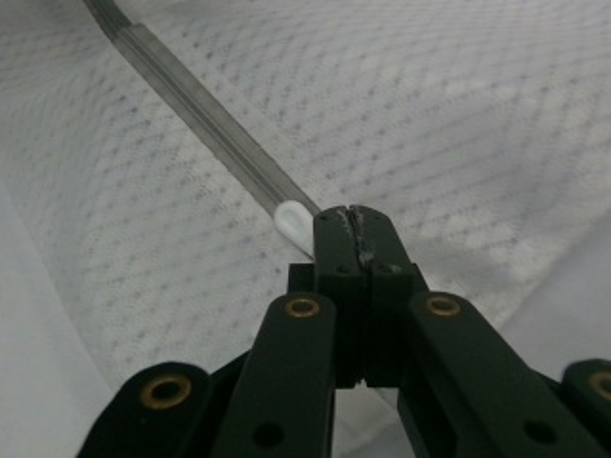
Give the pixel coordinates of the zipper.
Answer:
(205, 115)

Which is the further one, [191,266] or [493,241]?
[191,266]

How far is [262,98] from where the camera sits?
0.505ft

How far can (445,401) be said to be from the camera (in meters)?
0.054

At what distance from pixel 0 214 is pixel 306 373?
181 millimetres

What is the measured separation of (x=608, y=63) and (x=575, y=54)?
0.010 metres

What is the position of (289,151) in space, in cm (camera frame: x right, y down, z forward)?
(-0.5, -2.6, 14.1)

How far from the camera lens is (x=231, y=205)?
142 mm

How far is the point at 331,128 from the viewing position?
14.0 centimetres

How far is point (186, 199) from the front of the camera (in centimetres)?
14.8

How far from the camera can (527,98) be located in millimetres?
127

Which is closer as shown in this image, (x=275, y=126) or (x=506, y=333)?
(x=506, y=333)

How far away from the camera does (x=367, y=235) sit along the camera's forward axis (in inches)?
3.39

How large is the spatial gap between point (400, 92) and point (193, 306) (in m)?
0.098

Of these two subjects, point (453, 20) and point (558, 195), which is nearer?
point (558, 195)

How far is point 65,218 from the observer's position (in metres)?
0.163

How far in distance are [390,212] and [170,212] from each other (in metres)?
0.078

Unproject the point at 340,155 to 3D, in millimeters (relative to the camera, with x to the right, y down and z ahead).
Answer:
(11, -23, 132)
